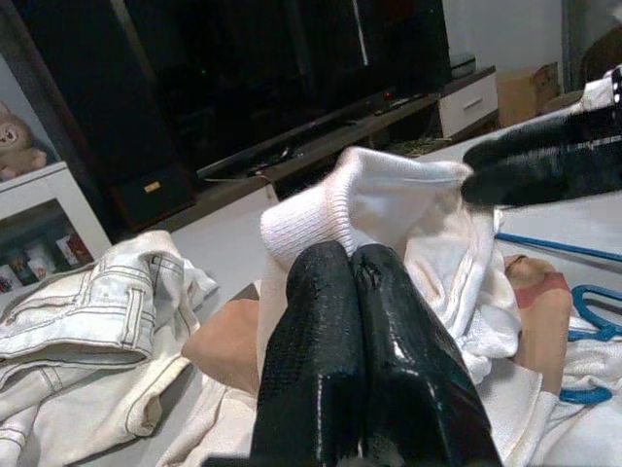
At what distance from the camera does pixel [424, 269] appear? Answer in a sentence.
I'd estimate 175 mm.
What's the length of the vector from pixel [16, 157] to pixel [194, 289]? Tell me briefly.
Best guess: 1097 mm.
Please identify which of pixel [570, 223] and pixel [231, 424] is nearest the camera. Answer in a sentence.
I'd say pixel [231, 424].
distance from camera to pixel [16, 157]? Tell me briefly.
1189 mm from the camera.
What is the depth value of pixel [194, 289]? Answer in a sentence.
It's about 468 mm away.
For this image, determine the depth of pixel [503, 347]. Tell me briefly.
About 194 mm from the camera.
Measure pixel [479, 344] to pixel [231, 424], straight line. Tell me briefly.
167 mm or so.
